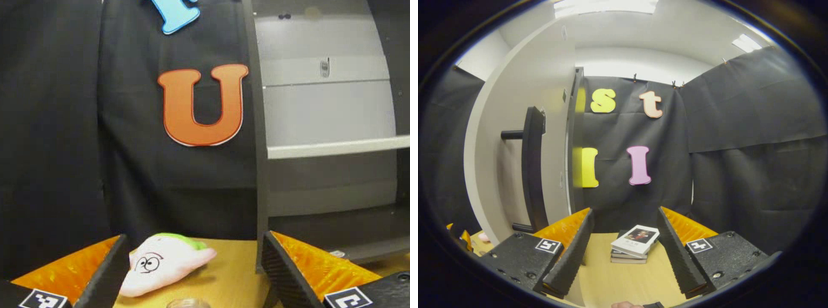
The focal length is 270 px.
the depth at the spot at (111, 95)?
0.907m
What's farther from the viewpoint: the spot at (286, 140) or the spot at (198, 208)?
the spot at (198, 208)
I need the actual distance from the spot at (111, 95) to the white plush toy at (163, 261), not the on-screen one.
0.684m
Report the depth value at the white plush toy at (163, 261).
0.503m
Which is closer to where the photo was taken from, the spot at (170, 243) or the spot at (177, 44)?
the spot at (170, 243)
